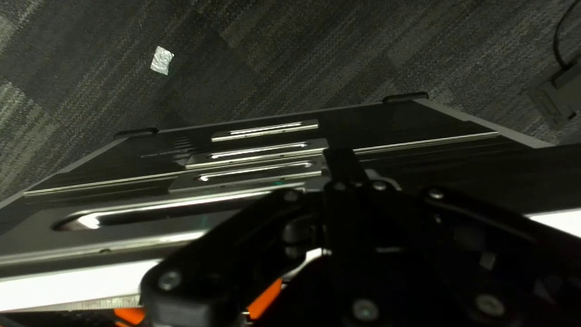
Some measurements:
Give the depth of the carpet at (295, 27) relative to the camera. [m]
0.883
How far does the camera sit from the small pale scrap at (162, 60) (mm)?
935
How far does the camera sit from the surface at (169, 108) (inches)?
38.6
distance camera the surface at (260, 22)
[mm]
885
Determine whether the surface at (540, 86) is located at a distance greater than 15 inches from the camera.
yes
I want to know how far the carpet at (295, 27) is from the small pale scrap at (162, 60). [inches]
15.1
